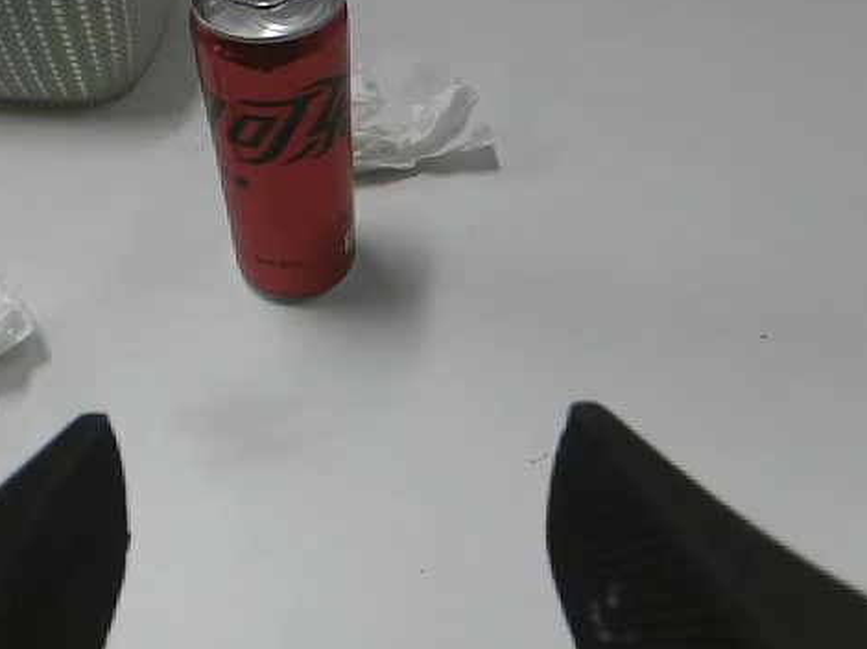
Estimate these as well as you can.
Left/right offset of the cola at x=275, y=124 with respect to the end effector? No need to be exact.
Left: 2 cm
